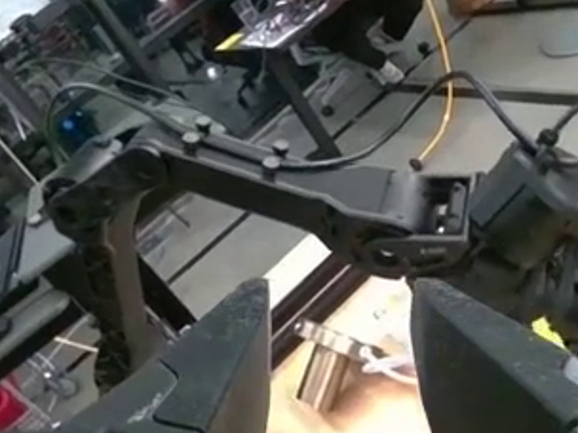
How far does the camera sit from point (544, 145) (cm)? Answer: 39.5
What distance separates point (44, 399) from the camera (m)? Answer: 2.496
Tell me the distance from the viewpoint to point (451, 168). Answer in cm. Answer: 254.7
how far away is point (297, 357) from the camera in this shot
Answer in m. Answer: 0.746
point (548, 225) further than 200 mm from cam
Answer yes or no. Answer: yes
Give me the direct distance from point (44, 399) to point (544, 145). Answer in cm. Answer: 251.9
